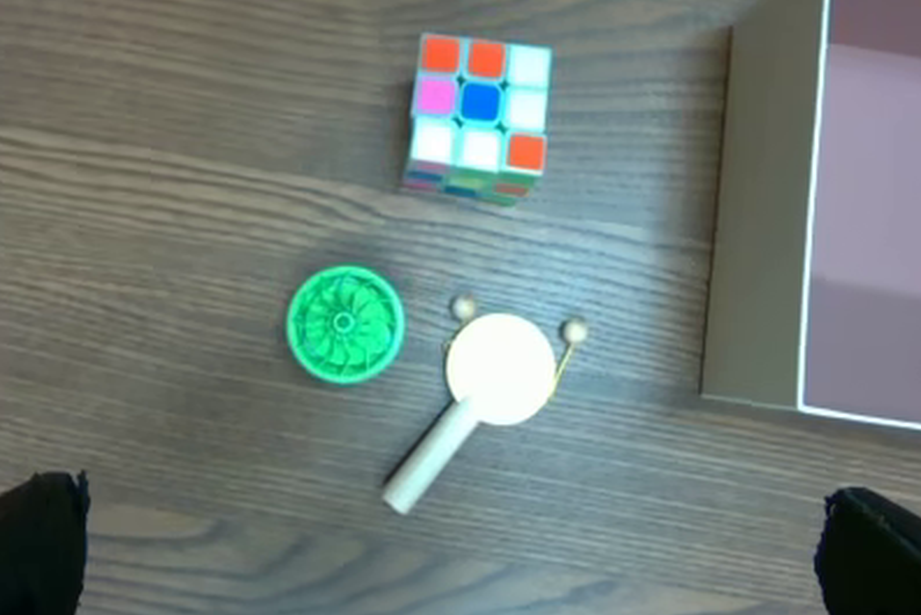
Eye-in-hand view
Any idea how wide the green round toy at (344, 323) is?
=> 0.051 metres
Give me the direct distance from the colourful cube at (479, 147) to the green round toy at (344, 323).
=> 0.097 metres
